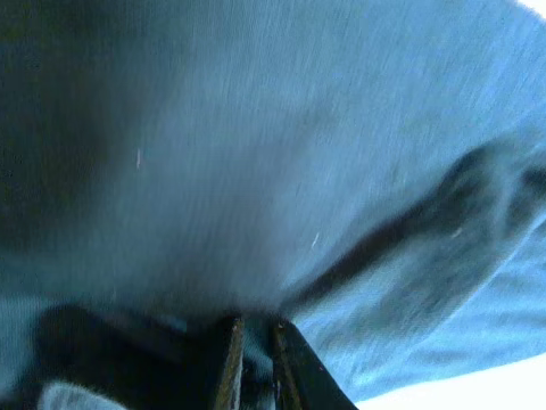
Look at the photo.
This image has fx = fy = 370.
Relative to the camera, is the point at (435, 177) nearer than the point at (5, 336)? (Y/N)
N
Seen from the camera, which is farther off, the point at (156, 93) or the point at (193, 324)?
The point at (193, 324)
Could you estimate how far the point at (336, 26) is from the camera? Measure in inches. Roughly is fine.
Approx. 4 in
Compute the depth of the point at (195, 294) in camera coordinates. Measure in inches. Roughly is fine.
Approx. 4 in
